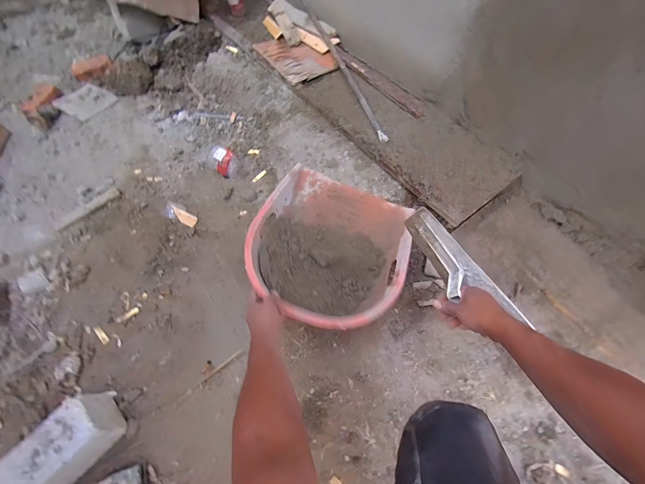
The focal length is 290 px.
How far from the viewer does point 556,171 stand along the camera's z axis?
2.642ft

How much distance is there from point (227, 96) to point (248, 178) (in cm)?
44.1

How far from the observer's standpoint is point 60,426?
23.01 inches

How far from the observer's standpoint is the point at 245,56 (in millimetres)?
1258

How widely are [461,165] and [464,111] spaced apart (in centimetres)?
18.7

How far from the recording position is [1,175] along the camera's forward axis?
3.480ft

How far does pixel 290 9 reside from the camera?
4.057 ft

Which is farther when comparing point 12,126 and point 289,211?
point 12,126

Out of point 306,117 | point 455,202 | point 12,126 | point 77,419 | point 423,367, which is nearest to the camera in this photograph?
point 77,419

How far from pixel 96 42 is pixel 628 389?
2143mm

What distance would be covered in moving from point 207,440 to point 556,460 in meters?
0.777

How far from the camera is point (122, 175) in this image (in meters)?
1.050

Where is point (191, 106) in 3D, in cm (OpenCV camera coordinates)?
(-55.2, -57.0, 122.1)

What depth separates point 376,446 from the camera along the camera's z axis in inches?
25.63

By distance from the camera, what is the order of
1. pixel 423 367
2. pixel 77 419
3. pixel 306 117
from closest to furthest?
pixel 77 419 < pixel 423 367 < pixel 306 117

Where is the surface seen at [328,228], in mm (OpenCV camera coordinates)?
(18, -40, 856)

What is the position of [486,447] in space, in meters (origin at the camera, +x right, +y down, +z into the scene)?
(0.214, 0.269, 0.380)

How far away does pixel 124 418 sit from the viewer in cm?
67.2

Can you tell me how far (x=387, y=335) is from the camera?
2.517ft

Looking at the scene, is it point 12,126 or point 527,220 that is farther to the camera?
point 12,126

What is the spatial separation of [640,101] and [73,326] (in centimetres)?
147.0

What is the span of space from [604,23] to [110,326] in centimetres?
134.3

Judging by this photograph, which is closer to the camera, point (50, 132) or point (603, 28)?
point (603, 28)
